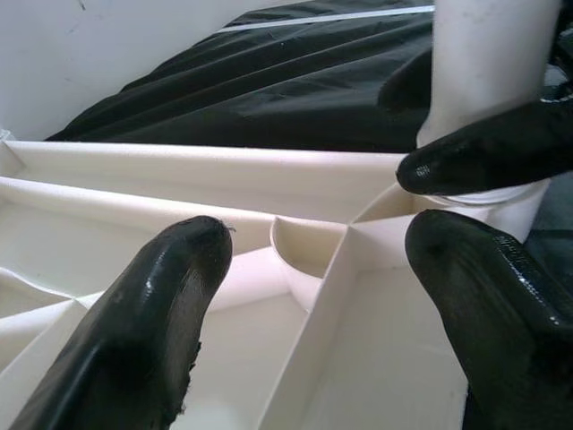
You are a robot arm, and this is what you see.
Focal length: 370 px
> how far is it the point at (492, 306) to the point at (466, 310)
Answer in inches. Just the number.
0.4
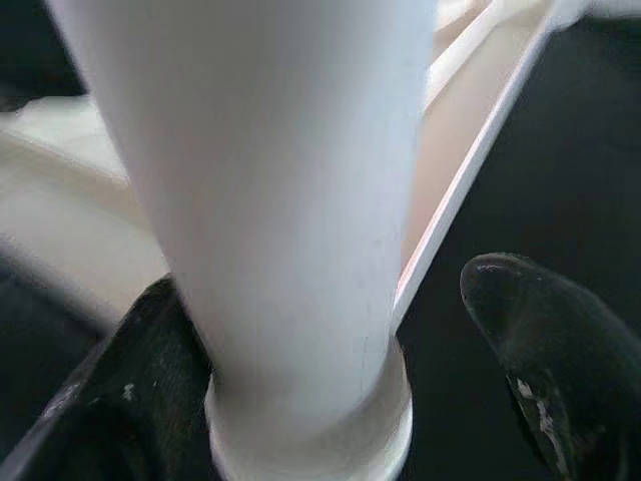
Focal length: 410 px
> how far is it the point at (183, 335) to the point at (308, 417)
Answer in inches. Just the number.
1.0
